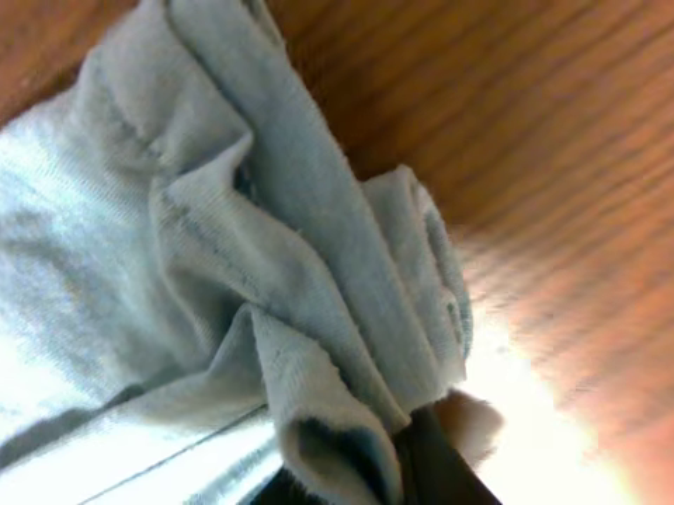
The garment near 332,323 lies at a distance from the spot at pixel 573,73 of about 6cm.
The garment near 332,323 appears at a camera distance of 8cm.
The camera's distance to the spot at pixel 457,218 comes out to 9cm.
From the lens, the spot at pixel 666,427 is about 10cm away.
Relative to the camera, the spot at pixel 186,320 sits at a depth of 9cm.
Along the camera's viewing axis, the spot at pixel 49,82 is 8cm out.
The depth of the spot at pixel 462,310 is 9cm.
